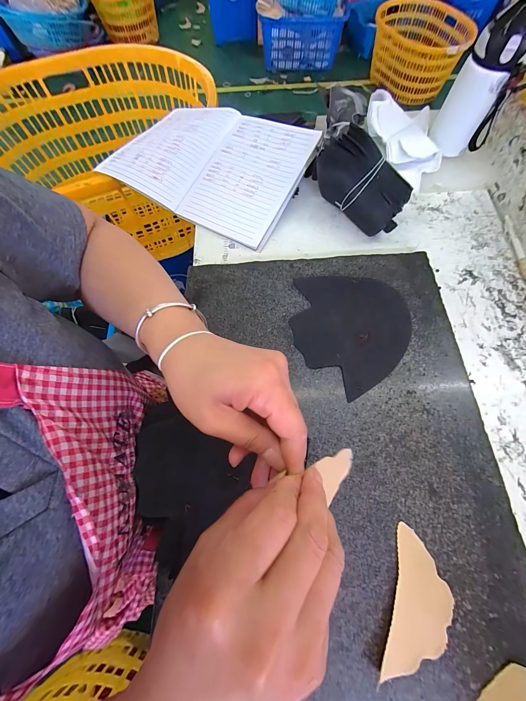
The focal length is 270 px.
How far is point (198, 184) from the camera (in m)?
0.474
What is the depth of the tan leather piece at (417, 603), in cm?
27.1
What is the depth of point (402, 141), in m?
0.464
